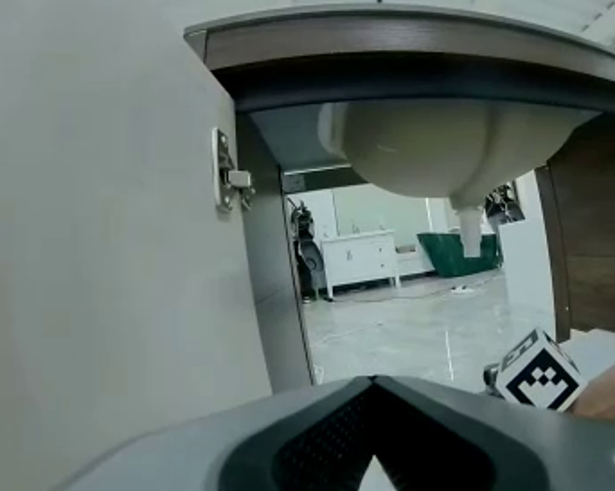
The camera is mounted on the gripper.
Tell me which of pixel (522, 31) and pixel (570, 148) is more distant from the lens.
pixel (570, 148)
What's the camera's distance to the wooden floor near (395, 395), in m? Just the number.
no wooden floor in this image
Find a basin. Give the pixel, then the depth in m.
(439, 142), 0.358 metres
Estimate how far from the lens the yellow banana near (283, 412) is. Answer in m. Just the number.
yellow banana not visible
